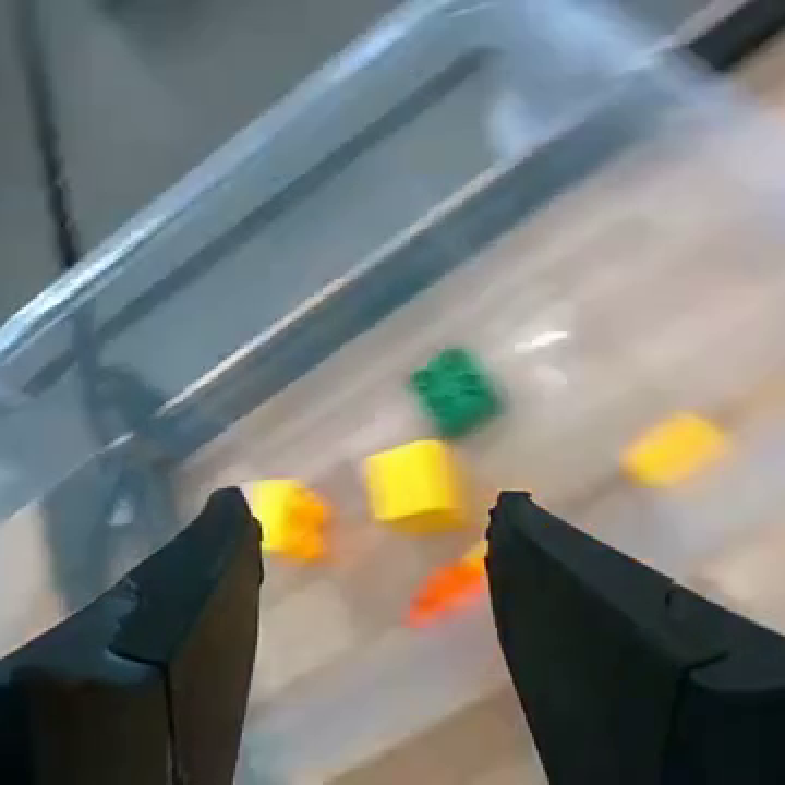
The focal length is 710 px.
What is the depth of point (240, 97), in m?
1.971
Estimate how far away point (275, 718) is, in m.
0.317
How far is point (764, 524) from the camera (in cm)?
25.6
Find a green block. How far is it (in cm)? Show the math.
Pixel: (454, 391)
Opposite edges: (432, 359), (477, 426)
Apparent size = √((477 - 432)² + (426 - 359)²) = 81 px
Physical size ≈ 3.6 cm
Distance from the camera = focal length · physical size / apparent size = 710 · 3.6 / 81 = 31.6 cm
